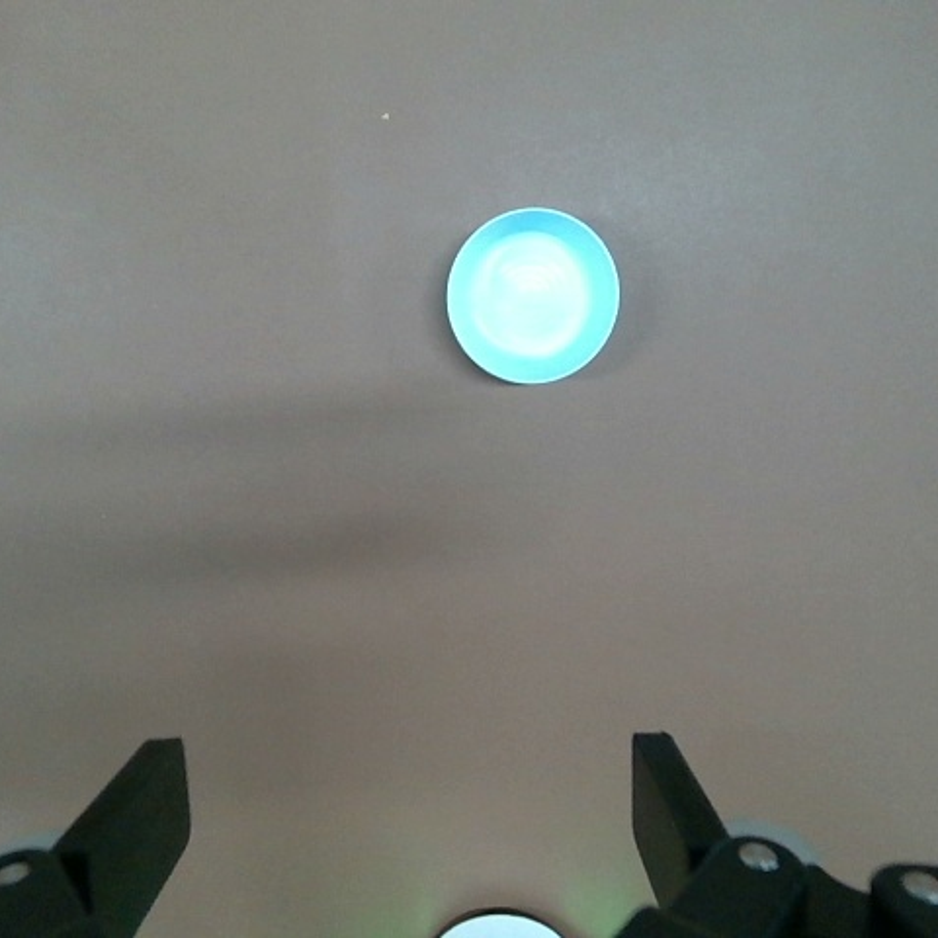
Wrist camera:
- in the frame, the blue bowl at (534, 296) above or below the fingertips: Above.
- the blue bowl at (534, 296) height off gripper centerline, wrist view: 5.6in up.
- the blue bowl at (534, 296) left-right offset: 2.7in right.
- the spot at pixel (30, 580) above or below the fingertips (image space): Above.
